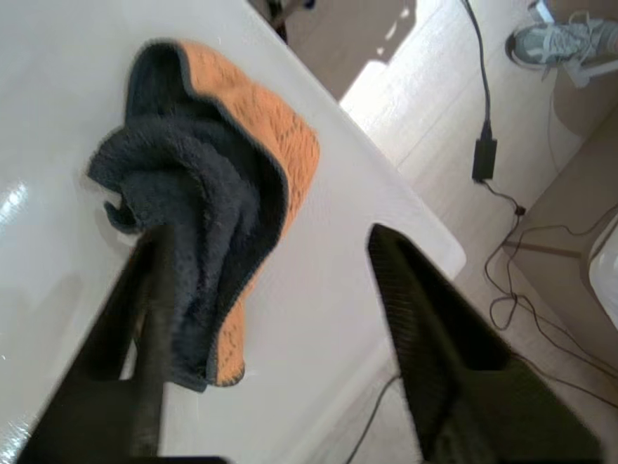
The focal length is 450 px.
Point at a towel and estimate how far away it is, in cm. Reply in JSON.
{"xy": [206, 190], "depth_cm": 19.1}
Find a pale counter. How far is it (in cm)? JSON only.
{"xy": [333, 280], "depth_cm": 26.4}
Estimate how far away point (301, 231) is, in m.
0.26
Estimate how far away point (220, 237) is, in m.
0.19
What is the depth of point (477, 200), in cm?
124.5
